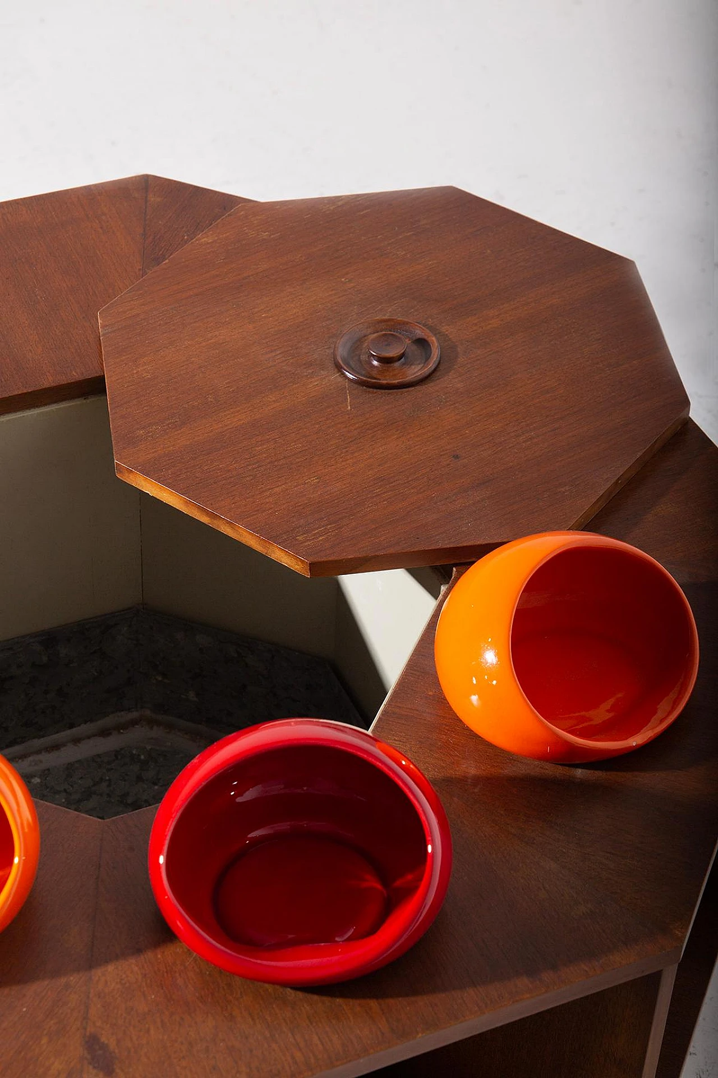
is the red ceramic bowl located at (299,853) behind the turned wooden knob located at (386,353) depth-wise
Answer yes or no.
no

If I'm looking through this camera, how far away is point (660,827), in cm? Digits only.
94.7

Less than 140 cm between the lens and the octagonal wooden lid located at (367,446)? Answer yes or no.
yes

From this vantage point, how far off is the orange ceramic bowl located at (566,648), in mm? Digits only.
1058

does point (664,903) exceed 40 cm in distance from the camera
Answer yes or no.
yes

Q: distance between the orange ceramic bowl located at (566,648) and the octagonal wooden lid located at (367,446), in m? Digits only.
0.184

